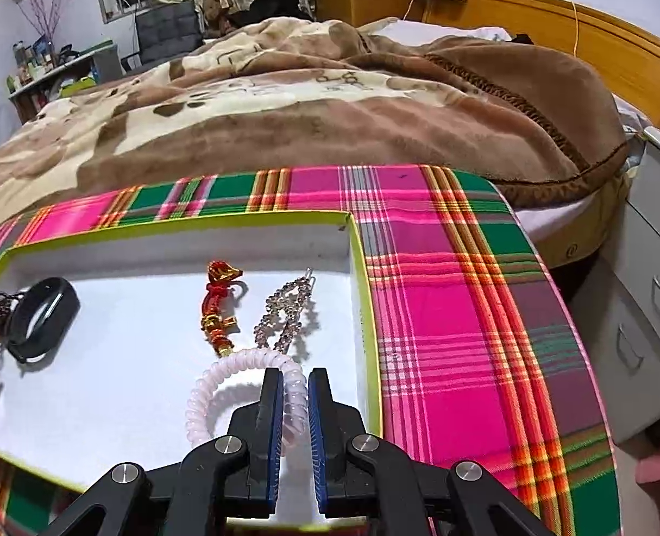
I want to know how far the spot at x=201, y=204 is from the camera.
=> I'd estimate 9.9 in.
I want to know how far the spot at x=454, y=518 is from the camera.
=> I'd estimate 2.1 in.
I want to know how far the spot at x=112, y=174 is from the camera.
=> I'd estimate 17.3 in.
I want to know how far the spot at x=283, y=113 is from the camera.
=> I'd estimate 21.0 in.
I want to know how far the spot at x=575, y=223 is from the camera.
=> I'd estimate 19.0 in.
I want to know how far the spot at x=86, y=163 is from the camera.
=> I'd estimate 18.8 in.
